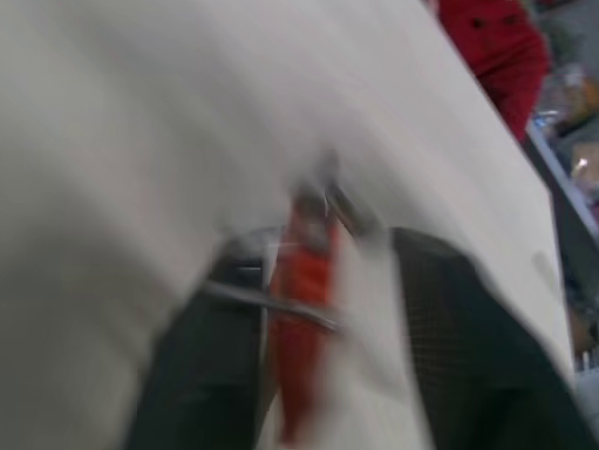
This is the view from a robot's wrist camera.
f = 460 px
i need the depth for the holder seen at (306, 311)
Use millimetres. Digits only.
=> 80
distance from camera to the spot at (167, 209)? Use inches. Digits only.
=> 4.9
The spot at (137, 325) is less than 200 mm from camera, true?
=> Yes
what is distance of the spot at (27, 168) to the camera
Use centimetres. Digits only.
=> 10.0
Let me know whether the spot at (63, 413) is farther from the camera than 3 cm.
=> Yes
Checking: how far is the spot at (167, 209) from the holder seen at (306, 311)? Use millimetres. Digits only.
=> 61
